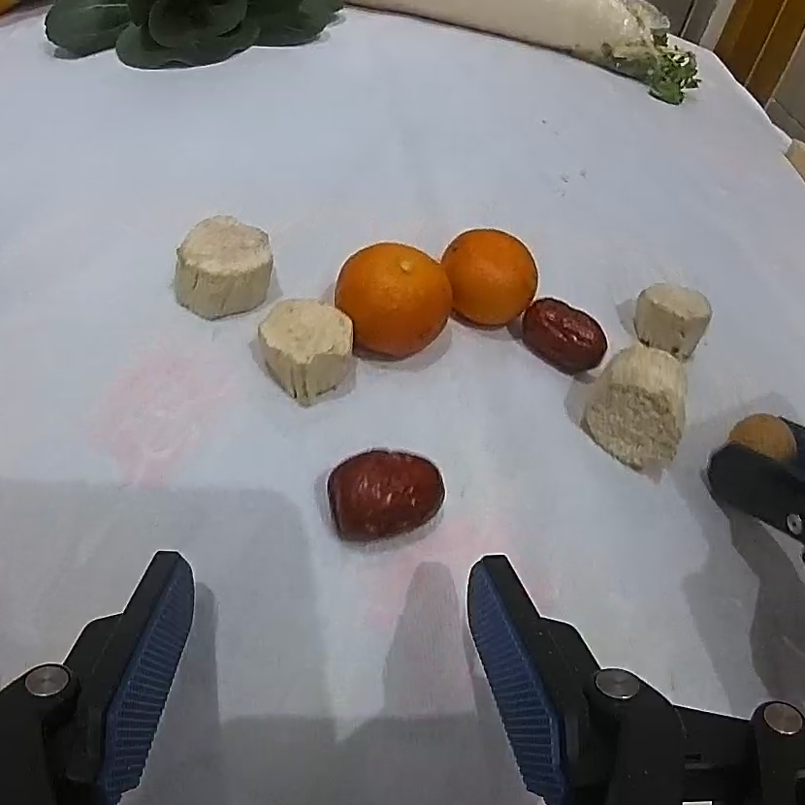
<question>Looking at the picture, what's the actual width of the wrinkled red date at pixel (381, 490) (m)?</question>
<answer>0.027</answer>
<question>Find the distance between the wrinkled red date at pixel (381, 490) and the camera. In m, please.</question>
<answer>0.134</answer>
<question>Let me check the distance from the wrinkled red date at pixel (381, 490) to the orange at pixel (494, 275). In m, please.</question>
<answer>0.081</answer>
